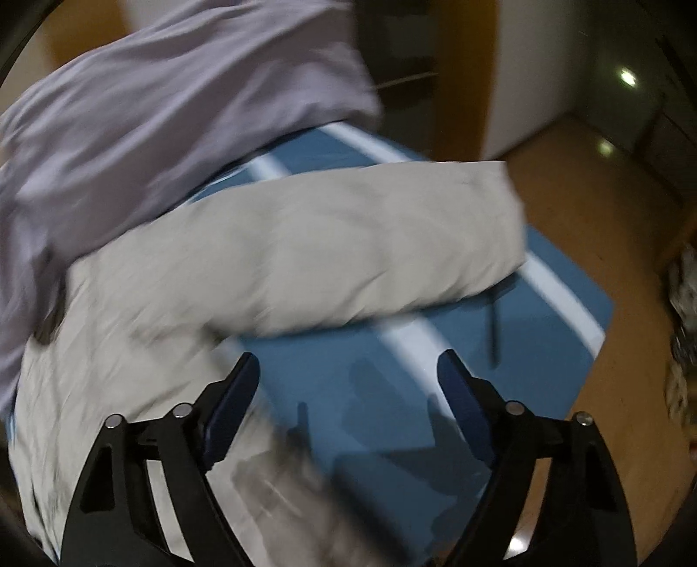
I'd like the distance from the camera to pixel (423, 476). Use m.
0.134 meters.
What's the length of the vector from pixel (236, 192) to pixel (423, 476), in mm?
320 millimeters.
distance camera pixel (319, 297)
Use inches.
7.6 inches.
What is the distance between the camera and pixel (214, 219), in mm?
250 millimeters.
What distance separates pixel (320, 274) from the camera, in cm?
20.2 centimeters.
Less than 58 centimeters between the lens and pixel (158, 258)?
Yes.
